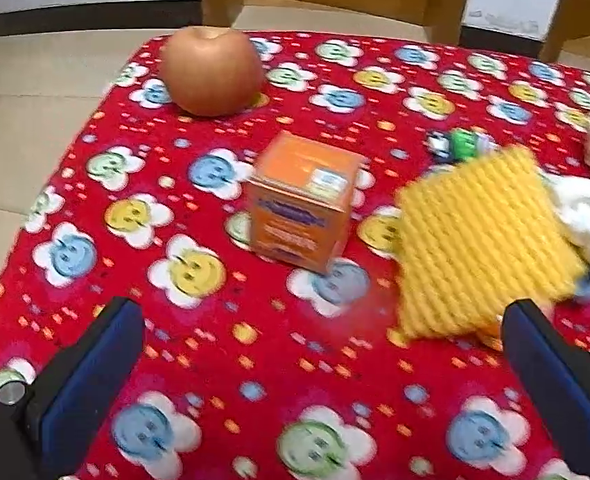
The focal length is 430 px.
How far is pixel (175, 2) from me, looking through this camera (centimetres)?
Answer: 140.3 centimetres
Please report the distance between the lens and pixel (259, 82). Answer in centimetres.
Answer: 29.7 centimetres
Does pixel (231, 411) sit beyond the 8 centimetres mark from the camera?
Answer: yes
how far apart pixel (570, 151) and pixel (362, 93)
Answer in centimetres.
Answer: 17.8 centimetres
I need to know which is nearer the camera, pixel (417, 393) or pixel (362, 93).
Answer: pixel (417, 393)
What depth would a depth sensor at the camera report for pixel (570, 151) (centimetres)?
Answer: 28.4 centimetres
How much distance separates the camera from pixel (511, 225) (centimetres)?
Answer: 16.9 centimetres
